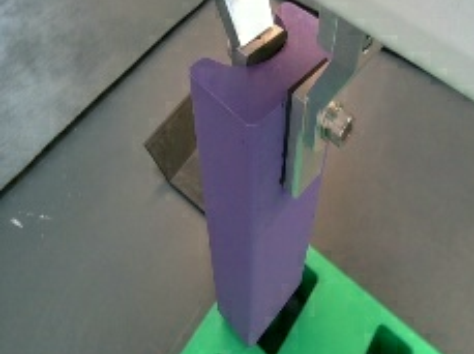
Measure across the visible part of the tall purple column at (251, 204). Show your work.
Real size ~ 14.1 cm
Edge pixels: (245, 340), (258, 65)
Size in the image = sqrt((258 - 245)**2 + (340 - 65)**2) = 275 px
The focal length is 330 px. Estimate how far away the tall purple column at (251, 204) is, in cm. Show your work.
Depth = focal length * real size / size in the image = 330 * 14.1 / 275 = 16.9 cm
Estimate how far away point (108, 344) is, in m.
0.294
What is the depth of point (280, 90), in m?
0.124
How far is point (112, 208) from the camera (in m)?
0.355
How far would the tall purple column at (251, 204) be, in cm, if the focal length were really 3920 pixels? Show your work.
Depth = focal length * real size / size in the image = 3920 * 14.1 / 275 = 201.0 cm
